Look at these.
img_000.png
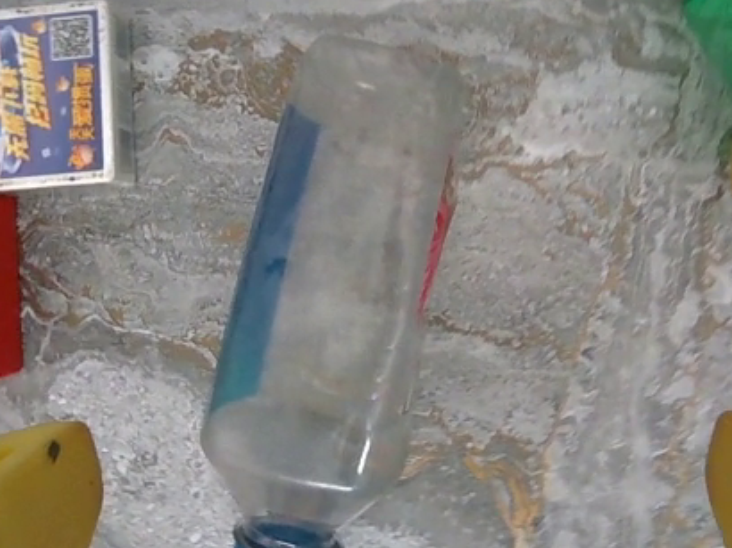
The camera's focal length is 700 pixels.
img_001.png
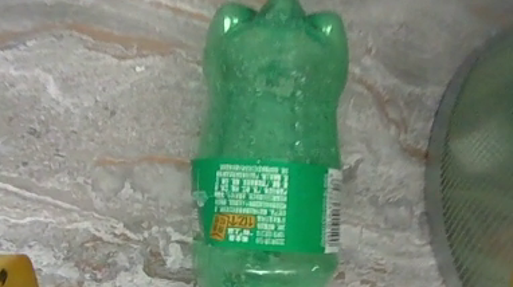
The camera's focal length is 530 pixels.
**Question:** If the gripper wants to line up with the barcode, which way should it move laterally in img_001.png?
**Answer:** right

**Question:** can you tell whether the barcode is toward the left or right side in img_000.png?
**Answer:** left

